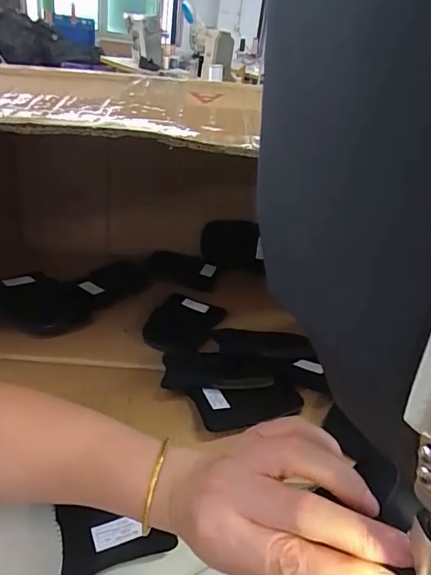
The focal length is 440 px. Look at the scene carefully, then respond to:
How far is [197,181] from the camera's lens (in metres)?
0.75

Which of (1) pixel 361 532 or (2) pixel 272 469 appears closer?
(1) pixel 361 532

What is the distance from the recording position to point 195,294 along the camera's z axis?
0.71 metres

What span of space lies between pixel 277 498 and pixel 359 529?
37mm

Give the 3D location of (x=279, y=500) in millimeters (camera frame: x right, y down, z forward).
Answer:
(29, 97, 203)

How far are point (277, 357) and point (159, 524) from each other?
29.3cm

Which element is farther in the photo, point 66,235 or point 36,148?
point 66,235

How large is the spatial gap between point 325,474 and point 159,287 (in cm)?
53.3

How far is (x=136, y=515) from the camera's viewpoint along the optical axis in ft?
0.99

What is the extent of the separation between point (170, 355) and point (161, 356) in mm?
11

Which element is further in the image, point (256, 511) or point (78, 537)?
point (78, 537)

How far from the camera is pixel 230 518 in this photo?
0.702 feet

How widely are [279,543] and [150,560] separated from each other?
21.8cm

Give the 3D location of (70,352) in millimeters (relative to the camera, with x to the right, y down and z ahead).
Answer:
(-183, 83, 560)

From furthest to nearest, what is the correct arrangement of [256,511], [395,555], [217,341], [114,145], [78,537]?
[114,145]
[217,341]
[78,537]
[256,511]
[395,555]

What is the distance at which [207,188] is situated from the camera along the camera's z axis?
0.78 metres

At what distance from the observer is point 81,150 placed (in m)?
0.69

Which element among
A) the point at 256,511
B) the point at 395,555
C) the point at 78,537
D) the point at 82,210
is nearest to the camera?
the point at 395,555

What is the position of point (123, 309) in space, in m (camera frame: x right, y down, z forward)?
(-0.134, 0.032, 0.647)

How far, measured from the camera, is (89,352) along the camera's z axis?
0.56 meters

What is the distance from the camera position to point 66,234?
89.0 centimetres

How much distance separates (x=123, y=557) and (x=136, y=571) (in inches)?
0.67

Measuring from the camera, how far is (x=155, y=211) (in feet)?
2.75
